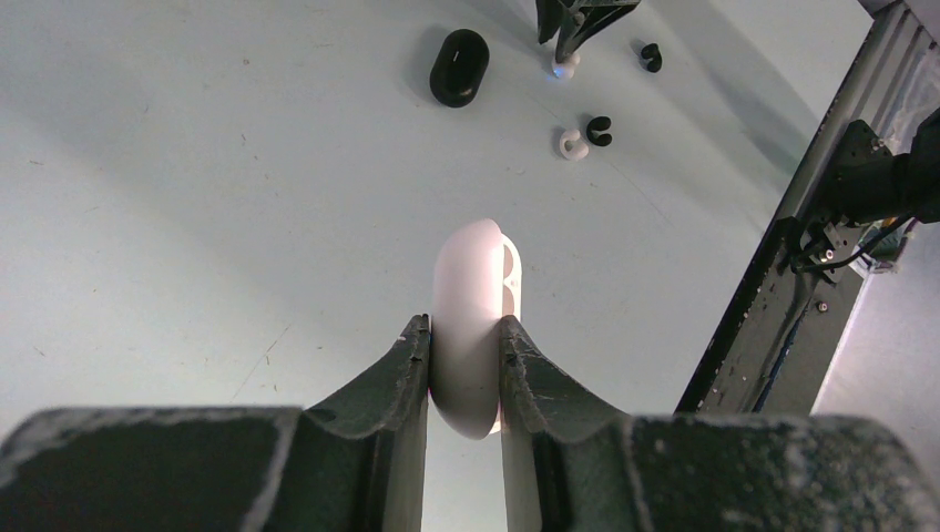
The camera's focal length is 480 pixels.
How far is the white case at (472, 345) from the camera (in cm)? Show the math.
Actual span ≈ 6.3 cm
Edge pixels: (466, 437), (482, 219)
Apparent span = √((482 - 466)² + (437 - 219)²) = 219 px
Depth = focal length · actual span / apparent span = 480 · 6.3 / 219 = 13.8 cm
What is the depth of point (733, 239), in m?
0.48
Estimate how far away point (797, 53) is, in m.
0.54
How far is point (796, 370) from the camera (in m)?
0.47
